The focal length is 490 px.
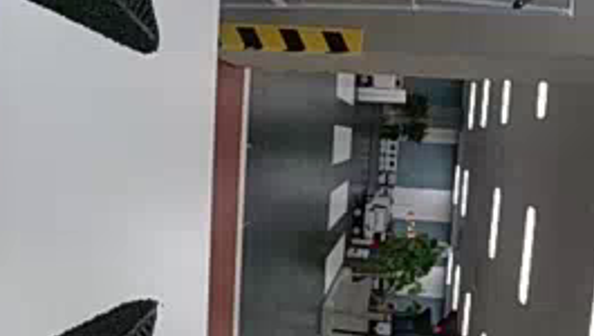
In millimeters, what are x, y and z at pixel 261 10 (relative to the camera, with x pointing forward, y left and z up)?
(2088, 144, 667)

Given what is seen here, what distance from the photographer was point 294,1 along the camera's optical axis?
201.3 centimetres

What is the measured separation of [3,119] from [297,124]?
4.372 meters

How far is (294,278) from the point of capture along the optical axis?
16.273 ft

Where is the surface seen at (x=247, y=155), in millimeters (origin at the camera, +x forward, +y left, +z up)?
(3368, 322, 82)

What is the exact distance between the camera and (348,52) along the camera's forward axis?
207.6 centimetres

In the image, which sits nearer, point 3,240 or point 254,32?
point 3,240

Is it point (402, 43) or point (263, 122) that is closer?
point (402, 43)

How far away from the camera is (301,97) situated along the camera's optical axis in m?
4.774

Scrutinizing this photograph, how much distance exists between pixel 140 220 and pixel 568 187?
5.203m

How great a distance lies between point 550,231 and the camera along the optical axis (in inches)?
203.45

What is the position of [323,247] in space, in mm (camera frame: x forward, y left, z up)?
(6472, -376, -1063)

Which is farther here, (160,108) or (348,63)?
(348,63)

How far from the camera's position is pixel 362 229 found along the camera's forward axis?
377.05 inches

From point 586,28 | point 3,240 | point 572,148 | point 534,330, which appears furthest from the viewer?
point 534,330

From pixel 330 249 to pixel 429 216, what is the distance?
17.255 feet

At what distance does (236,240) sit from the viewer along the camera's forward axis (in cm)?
325.4

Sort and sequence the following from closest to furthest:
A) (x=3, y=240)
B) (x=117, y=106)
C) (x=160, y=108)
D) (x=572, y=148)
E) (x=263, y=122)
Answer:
(x=3, y=240) → (x=117, y=106) → (x=160, y=108) → (x=263, y=122) → (x=572, y=148)

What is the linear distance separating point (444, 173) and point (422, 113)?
1.555 m

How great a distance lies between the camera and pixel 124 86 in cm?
39.5

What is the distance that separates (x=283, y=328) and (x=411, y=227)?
7490mm

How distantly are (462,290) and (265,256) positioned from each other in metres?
7.370

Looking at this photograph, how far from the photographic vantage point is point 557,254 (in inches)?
192.15
